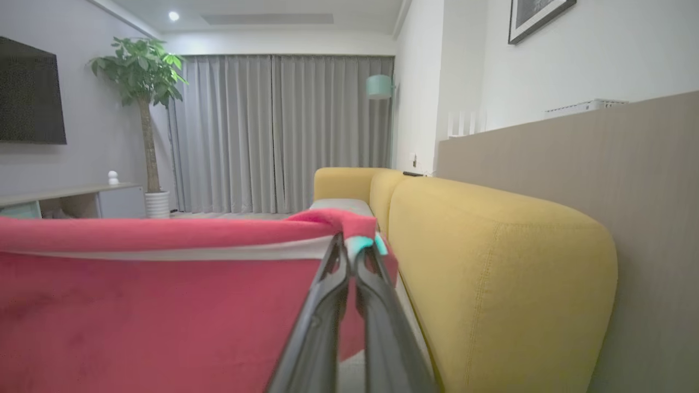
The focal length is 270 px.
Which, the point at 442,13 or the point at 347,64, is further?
the point at 347,64

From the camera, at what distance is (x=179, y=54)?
10.635 feet

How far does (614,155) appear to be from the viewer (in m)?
0.547

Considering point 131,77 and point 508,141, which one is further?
point 131,77

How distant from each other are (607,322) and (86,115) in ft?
11.874

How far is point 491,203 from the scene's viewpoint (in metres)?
0.612

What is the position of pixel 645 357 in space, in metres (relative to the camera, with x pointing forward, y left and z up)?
(0.465, -0.547, -0.257)

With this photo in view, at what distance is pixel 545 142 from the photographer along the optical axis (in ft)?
2.483

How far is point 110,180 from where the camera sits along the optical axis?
2.456 metres

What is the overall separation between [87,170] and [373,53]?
3.250 meters

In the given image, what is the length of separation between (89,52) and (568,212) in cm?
366.0

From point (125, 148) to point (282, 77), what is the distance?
1.940 meters

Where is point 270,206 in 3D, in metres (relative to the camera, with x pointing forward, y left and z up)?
(3.664, 1.081, 0.165)

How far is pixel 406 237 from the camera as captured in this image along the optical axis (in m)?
1.102

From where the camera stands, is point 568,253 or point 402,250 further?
point 402,250

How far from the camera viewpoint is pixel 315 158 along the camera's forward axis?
355.3 cm

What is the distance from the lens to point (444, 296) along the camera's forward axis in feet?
2.108
